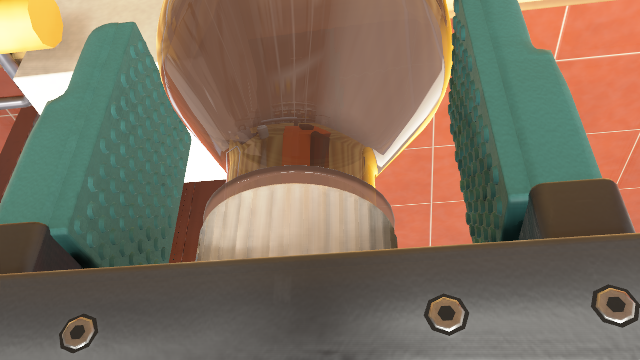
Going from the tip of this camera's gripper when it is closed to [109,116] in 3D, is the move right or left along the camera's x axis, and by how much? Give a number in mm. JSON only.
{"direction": "left", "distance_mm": 35}

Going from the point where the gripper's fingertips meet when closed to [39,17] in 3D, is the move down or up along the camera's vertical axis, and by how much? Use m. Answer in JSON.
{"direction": "up", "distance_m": 0.066}

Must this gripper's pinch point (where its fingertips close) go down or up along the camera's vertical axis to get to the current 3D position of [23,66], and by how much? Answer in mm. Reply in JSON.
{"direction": "up", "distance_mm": 48}

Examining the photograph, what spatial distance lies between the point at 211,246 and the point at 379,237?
0.085 ft

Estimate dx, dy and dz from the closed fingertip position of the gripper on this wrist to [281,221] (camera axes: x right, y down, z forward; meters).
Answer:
(-0.002, 0.031, -0.046)

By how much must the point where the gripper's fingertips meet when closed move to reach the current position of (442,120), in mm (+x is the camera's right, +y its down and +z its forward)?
(356, -146, 1502)

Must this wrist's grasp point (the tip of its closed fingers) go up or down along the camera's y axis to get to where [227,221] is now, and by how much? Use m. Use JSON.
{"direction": "down", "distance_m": 0.031}

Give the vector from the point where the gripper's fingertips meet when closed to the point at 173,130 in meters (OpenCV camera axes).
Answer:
(-0.031, 0.013, 0.005)

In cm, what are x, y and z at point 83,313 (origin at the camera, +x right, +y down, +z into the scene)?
(-2.9, 1.6, 6.9)

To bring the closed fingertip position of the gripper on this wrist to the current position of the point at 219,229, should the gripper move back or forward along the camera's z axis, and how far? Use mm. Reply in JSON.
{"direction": "back", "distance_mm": 41}

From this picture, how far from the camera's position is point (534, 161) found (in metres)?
0.081

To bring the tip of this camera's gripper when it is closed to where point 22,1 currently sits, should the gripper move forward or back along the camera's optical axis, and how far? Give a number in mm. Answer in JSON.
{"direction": "forward", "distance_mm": 179}

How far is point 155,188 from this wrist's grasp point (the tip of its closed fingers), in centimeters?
4.2

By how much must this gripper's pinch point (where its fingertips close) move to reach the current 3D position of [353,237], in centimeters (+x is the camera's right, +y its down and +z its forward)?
(0.8, 3.3, -4.6)

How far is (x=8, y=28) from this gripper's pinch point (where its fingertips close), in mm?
253

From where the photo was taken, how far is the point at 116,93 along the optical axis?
0.107 meters

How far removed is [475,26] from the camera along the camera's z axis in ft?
0.333

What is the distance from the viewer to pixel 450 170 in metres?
1.816
